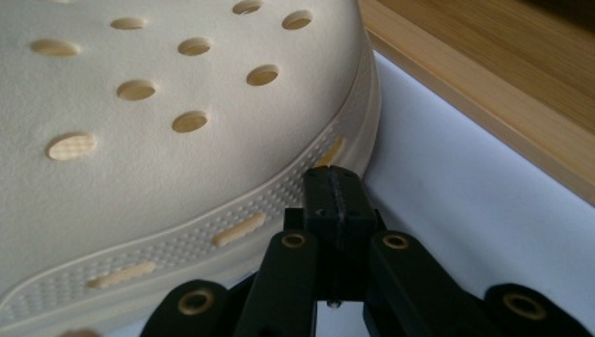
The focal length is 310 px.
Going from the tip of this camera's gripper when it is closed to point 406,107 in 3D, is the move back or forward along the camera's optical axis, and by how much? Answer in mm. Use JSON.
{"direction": "forward", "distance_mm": 37}

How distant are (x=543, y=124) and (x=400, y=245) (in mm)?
104

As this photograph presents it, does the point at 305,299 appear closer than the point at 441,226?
Yes

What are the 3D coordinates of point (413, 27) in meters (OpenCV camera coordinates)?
(0.062, -0.075, 0.161)

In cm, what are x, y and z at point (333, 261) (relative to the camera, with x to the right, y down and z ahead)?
(0.9, 2.3, 7.6)

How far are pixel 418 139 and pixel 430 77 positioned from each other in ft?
0.107

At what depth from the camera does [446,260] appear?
0.117 metres

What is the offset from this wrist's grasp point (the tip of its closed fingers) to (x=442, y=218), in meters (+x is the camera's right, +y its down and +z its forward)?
(0.050, 0.014, 0.011)

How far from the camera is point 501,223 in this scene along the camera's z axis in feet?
0.392

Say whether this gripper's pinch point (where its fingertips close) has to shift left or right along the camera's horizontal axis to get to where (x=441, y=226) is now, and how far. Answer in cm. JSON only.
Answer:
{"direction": "right", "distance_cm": 4.9}

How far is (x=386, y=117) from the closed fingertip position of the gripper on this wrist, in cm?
5.9

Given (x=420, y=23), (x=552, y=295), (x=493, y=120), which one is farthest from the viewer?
(x=420, y=23)

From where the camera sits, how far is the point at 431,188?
0.130m

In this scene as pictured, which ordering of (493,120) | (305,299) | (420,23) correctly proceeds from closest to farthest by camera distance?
(305,299) → (493,120) → (420,23)

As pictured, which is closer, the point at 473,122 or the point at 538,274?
the point at 538,274

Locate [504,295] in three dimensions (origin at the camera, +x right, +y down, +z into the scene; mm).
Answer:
(38, 23, 55)

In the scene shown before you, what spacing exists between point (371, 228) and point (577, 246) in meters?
0.096

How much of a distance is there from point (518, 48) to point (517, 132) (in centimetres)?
5.3

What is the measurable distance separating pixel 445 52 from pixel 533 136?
0.057 metres

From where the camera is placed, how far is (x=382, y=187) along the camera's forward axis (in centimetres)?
13.3

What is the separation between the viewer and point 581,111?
131 millimetres

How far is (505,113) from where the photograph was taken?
0.430 ft

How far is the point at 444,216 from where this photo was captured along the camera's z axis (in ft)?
0.406

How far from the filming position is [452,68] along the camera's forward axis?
146mm

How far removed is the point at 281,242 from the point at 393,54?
0.130 metres

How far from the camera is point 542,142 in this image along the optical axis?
4.85 inches

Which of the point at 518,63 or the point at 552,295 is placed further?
the point at 518,63
